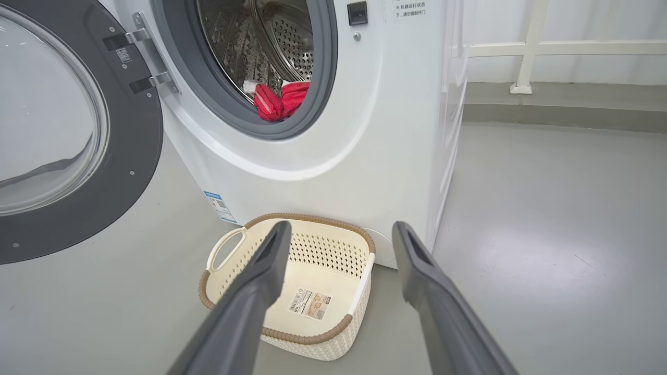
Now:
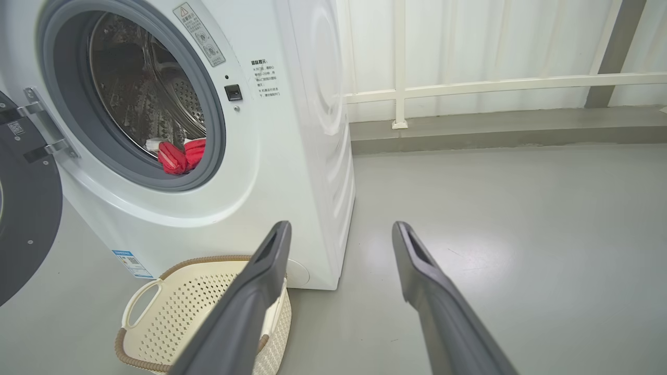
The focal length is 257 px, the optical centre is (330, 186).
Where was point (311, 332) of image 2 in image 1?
[394, 315]
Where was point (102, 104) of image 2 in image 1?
[204, 38]
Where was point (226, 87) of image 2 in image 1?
[349, 6]
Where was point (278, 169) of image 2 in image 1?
[395, 122]
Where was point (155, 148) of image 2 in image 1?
[252, 90]
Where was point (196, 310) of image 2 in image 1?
hidden
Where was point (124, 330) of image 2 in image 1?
[208, 272]
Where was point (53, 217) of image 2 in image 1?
[155, 152]
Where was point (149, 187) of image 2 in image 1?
[243, 132]
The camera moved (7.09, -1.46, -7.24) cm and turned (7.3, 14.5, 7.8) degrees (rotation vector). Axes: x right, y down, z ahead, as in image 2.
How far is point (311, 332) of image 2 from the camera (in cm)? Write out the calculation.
Match in image 1: (394, 315)
Lens distortion: small
With the camera's turn undone = (394, 315) rotated by (-7.3, -14.5, -7.8) degrees = (350, 347)
Parallax in x = 350 − 311 = 39 px
Pixels from centre = 350 − 330 = 20 px
Depth = (focal length × move right − pixels from centre × move ahead) ÷ parallax = (257 × 7.09 − 20 × (-7.24)) ÷ 39 = (1822.13 − (-144.8)) ÷ 39 = 1966.93 ÷ 39 = 50.4 cm
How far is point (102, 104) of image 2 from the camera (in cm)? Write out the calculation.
Match in image 1: (204, 38)
Lens distortion: small
With the camera's turn undone = (204, 38) rotated by (-7.3, -14.5, -7.8) degrees = (102, 81)
Parallax in y = 81 − 104 = -23 px
Pixels from centre = 81 − 186 = -105 px
Depth = (focal length × move down − pixels from centre × move ahead) ÷ parallax = (257 × (-1.46) − (-105) × (-7.24)) ÷ (-23) = (-375.22 − 760.2) ÷ (-23) = -1135.42 ÷ (-23) = 49.4 cm
